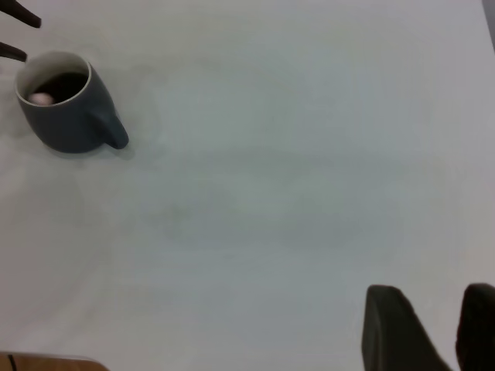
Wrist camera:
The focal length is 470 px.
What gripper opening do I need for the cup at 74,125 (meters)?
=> ~0.093m
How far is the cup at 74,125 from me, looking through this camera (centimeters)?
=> ~52.1cm
